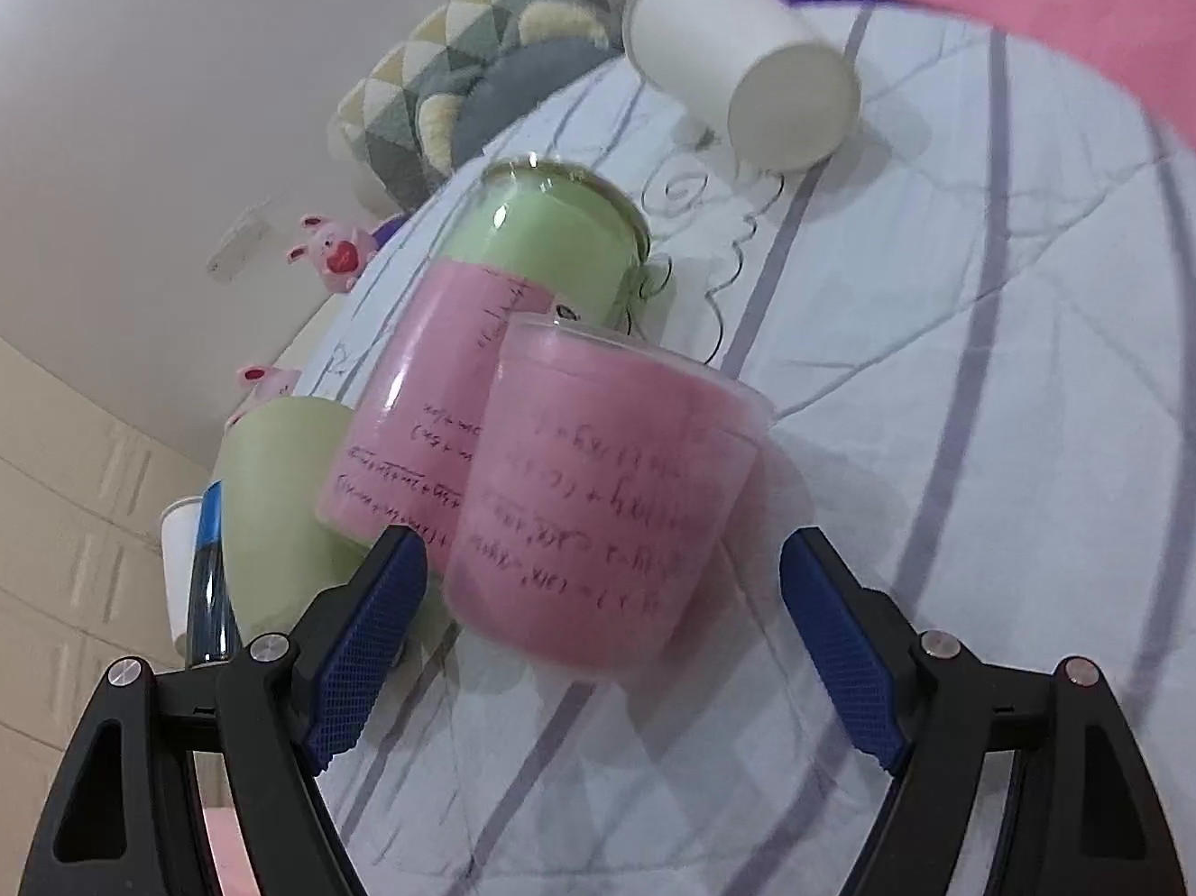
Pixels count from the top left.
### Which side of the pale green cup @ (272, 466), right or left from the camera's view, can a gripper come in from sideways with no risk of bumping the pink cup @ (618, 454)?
left

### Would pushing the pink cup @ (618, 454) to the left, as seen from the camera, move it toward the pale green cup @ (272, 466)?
yes

